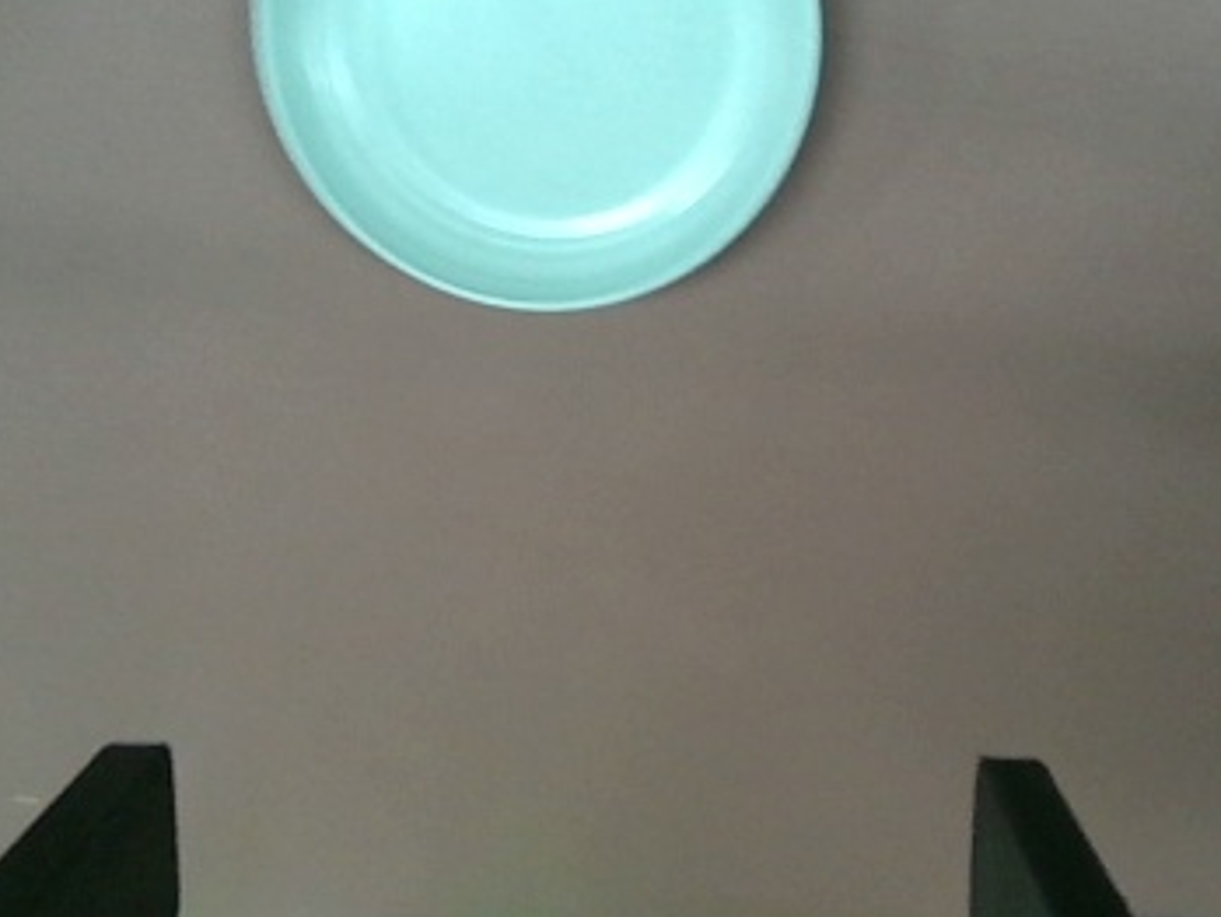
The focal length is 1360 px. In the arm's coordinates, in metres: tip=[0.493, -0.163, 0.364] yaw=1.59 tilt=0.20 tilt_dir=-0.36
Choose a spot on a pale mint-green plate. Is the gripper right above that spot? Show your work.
Pale mint-green plate: at (537, 8)
Going straight down, the gripper lands at: (702, 234)
Gap right in the image ≈ -0.060 m
Gap up in the image ≈ 0.080 m
Image right, in the arm's axes = (cos(yaw), sin(yaw)) = (cos(1.59), sin(1.59)) = (-0.019, 1.000)
Image up, in the arm's axes = (-sin(yaw), cos(yaw)) = (-1.000, -0.019)
Move = gap right * image right + gap up * image up = -0.060 * (-0.019, 1.000) + 0.080 * (-1.000, -0.019) = (-0.079, -0.062) m
New position = tip + move = (0.493, -0.163) + (-0.079, -0.062) = (0.414, -0.225) m
Distance to move = sqrt((-0.079)^2 + (-0.062)^2) = 0.100 m
Lined up (within 0.02 m)? 0.100 >= 0.02, so no
